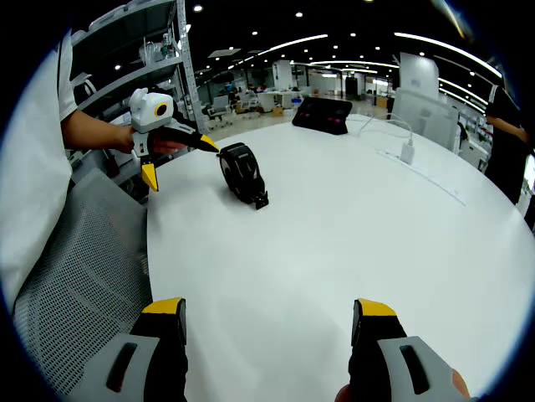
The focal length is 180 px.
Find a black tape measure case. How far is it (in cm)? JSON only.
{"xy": [238, 163], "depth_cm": 26.2}
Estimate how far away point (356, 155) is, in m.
0.393
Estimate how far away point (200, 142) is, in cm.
29.3
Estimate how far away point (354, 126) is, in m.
0.611
